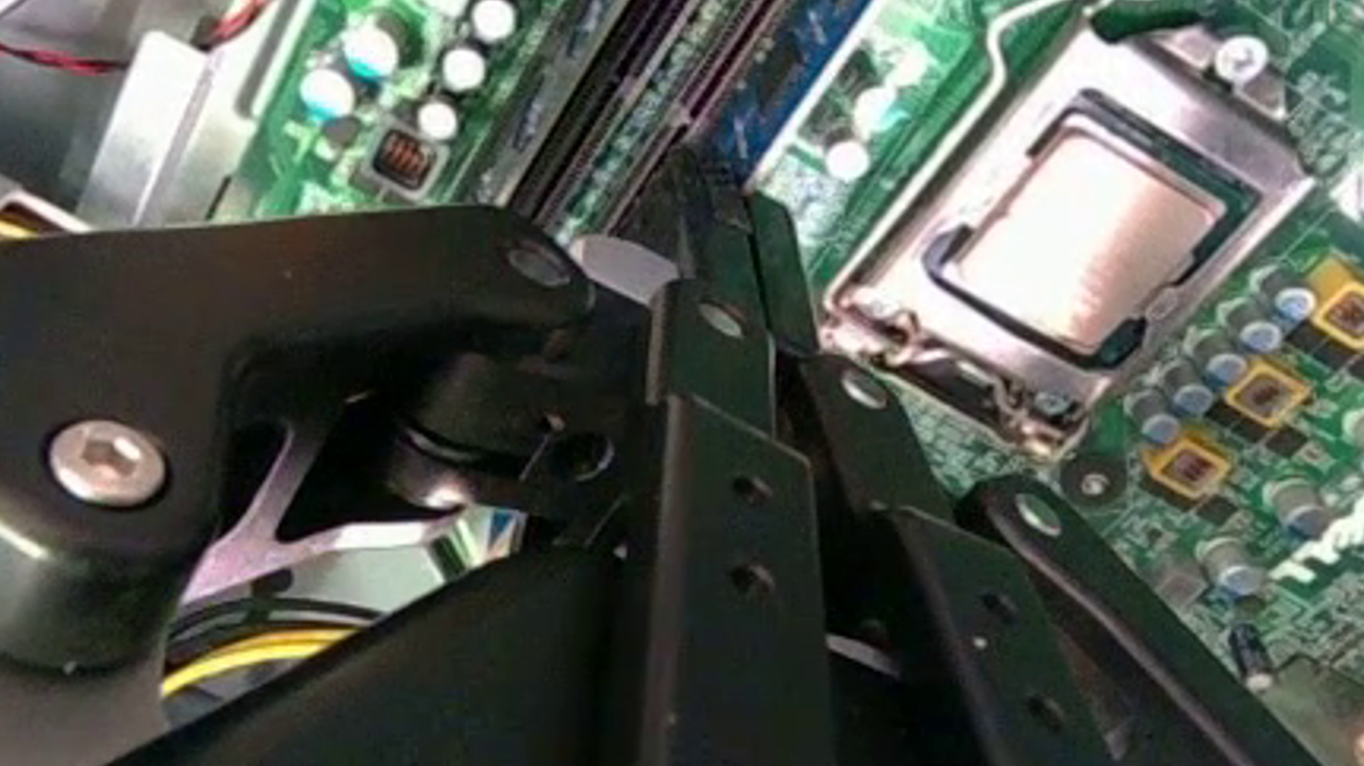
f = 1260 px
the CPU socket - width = 6.5 cm
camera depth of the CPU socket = 19.2 cm
